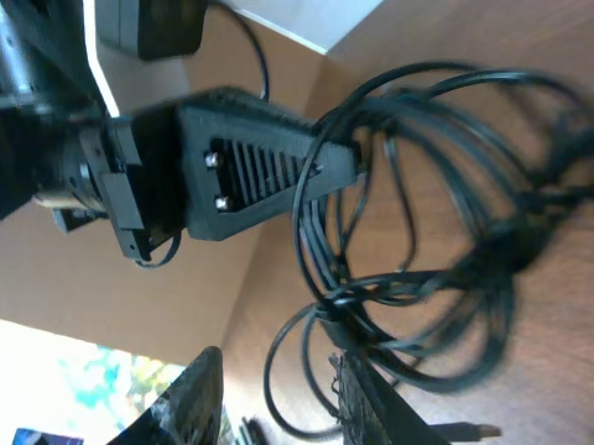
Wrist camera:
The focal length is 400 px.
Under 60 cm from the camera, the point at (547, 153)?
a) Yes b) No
a)
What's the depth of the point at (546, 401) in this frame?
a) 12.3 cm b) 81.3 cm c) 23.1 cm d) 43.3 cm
c)
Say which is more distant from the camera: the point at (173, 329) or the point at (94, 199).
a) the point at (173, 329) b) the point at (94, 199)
a)
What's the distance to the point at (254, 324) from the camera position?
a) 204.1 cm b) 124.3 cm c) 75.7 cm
c)
